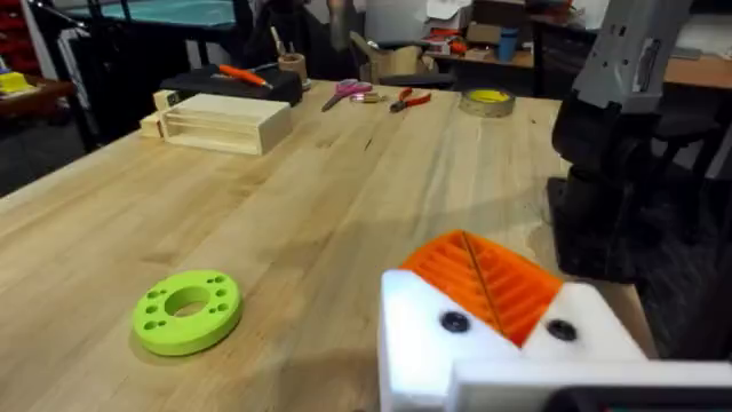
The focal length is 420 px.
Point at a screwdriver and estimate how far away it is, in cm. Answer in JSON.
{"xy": [237, 73], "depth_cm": 80.9}
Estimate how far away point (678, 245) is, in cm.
165.5
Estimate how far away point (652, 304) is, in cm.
139.3
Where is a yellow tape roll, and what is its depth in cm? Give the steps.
Position in the image: (484, 102)
Opposite edges: (460, 103), (514, 103)
Size in the image = 514 - 460 = 54 px
Physical size ≈ 10.2 cm
Depth = focal length * physical size / size in the image = 420 * 10.2 / 54 = 79.3 cm
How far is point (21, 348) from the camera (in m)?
0.346
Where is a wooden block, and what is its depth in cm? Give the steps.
Position in the image: (224, 124)
Opposite edges: (160, 117), (291, 130)
Size in the image = sqrt((291 - 160)^2 + (130 - 117)^2) = 132 px
Physical size ≈ 21.5 cm
Depth = focal length * physical size / size in the image = 420 * 21.5 / 132 = 68.4 cm
